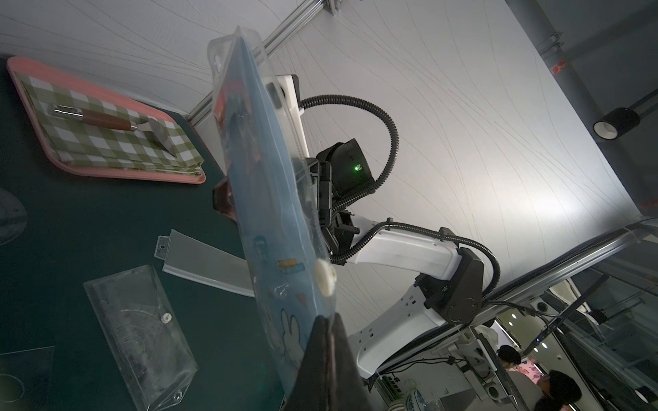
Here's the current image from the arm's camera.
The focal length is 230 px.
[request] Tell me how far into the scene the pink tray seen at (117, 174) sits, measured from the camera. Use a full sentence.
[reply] The depth of the pink tray seen at (117, 174) is 0.406 meters.
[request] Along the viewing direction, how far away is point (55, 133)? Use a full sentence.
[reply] From where the picture was taken, point (55, 133) is about 0.352 meters away.
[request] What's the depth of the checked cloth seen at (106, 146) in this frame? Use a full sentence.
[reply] From where the picture was taken, the checked cloth seen at (106, 146) is about 0.419 meters away.
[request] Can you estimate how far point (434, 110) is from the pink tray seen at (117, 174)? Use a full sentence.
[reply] The distance of the pink tray seen at (117, 174) from point (434, 110) is about 0.762 meters.
